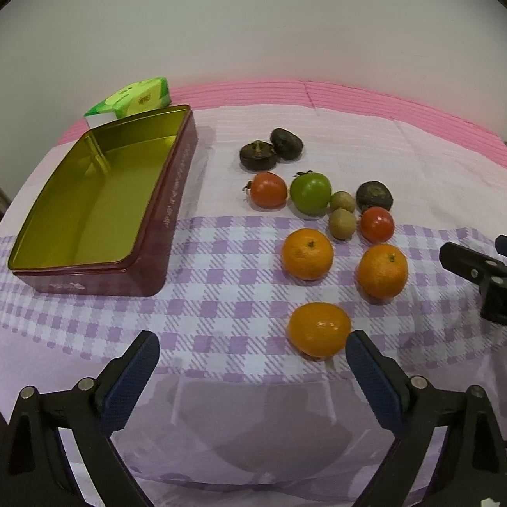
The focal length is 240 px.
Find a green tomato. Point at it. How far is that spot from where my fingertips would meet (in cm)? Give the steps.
Where the fingertips would meet: pixel (253, 328), depth ≈ 13.1 cm
Green tomato: pixel (309, 190), depth ≈ 19.0 cm
Forward = object depth - fingertip depth = 19.0 - 13.1 = 5.9 cm
Right of the fingertips ≈ 4.7 cm
Down from the fingertips ≈ -9.7 cm
Distance = √(forward² + right² + down²) = √(5.9² + 4.7² + (-9.7)²) = 12.3 cm
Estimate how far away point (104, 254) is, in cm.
20.2
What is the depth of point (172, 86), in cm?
40.5
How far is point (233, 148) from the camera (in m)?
0.268
